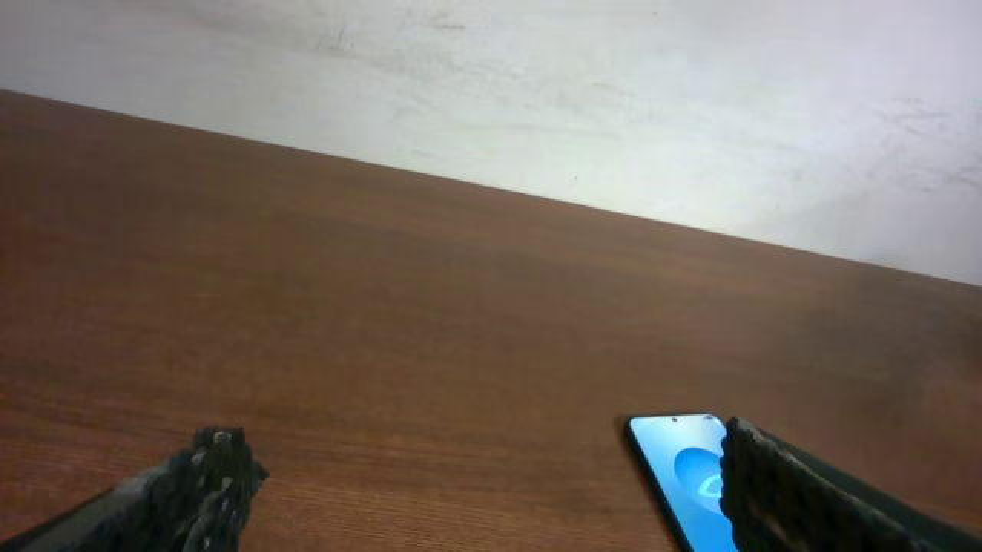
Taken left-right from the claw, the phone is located 118 mm to the right.
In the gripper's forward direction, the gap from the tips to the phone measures 175 mm.
